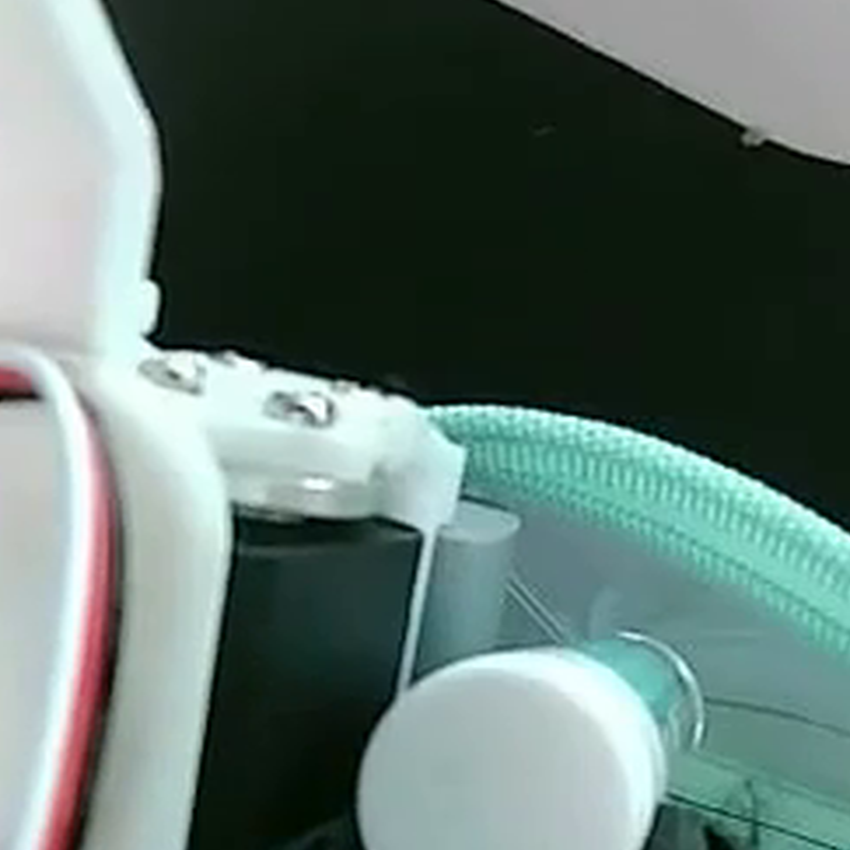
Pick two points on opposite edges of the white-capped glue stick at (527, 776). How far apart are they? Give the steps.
Actual span ≈ 2.3 cm
Edge pixels: (394, 710), (648, 837)
Span in pixels = √((648 - 394)² + (837 - 710)²) = 284 px
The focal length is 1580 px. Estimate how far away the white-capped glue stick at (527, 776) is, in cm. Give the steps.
Depth = focal length × actual span / span in pixels = 1580 × 2.3 / 284 = 12.8 cm
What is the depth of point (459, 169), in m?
0.538
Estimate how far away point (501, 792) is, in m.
0.127
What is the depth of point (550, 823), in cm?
12.6
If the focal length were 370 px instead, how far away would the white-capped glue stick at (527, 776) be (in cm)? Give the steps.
Depth = focal length × actual span / span in pixels = 370 × 2.3 / 284 = 3.0 cm
